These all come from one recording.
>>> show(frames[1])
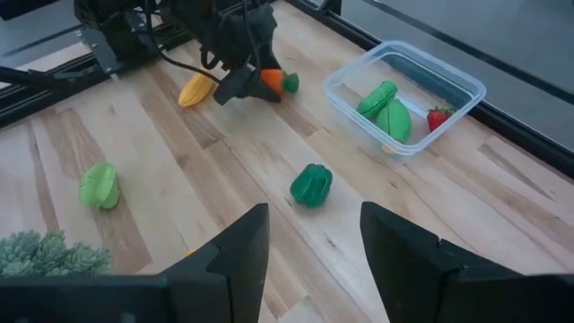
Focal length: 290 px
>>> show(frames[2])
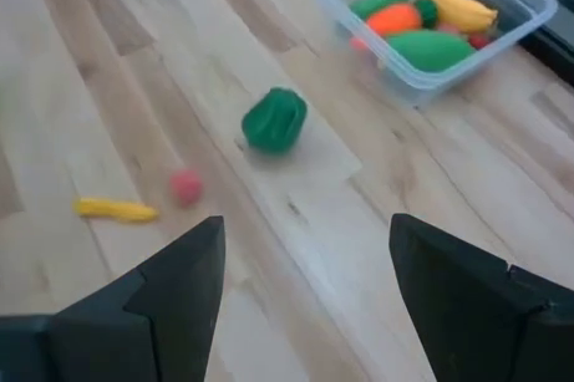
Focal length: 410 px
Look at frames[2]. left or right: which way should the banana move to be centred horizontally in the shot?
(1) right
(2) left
(2) left
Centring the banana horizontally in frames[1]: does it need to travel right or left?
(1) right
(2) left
(1) right
